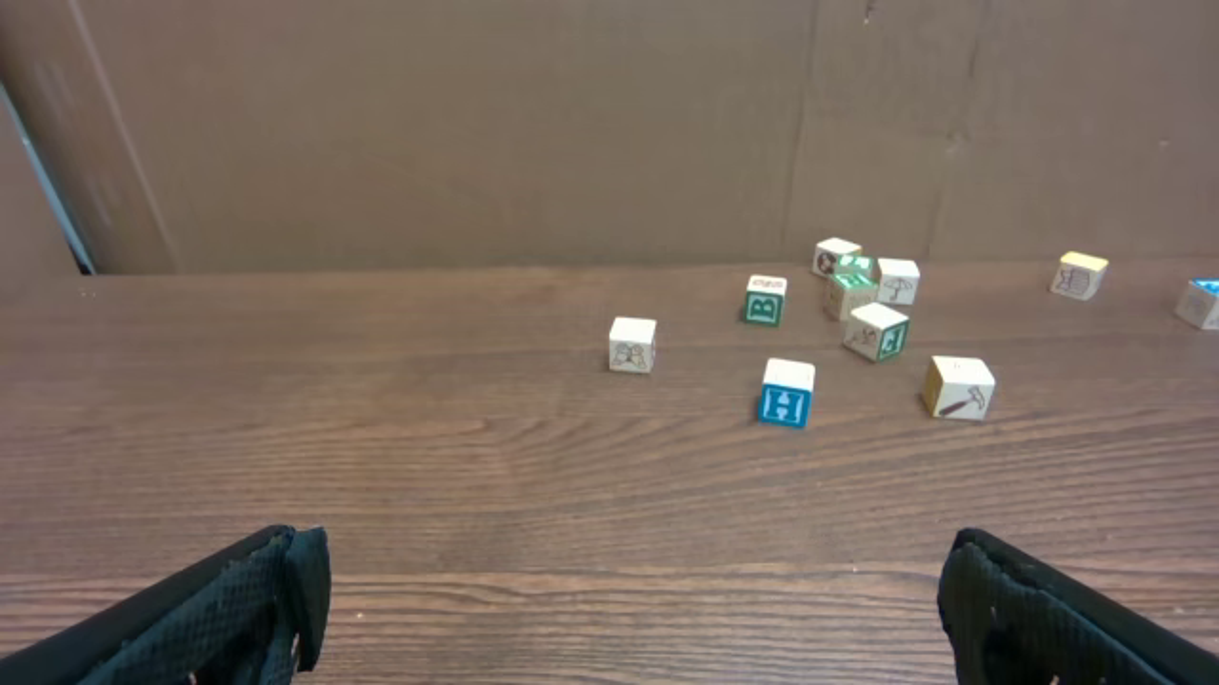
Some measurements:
- Would the centre of the photo get closer to the whitish cube seen at (959, 389) if the whitish cube seen at (959, 389) were nudged slightly leftward?
= yes
- If the whitish cube seen at (959, 389) swapped spots with whatever lies at the centre of the frame, would the centre item head left or right?
= right
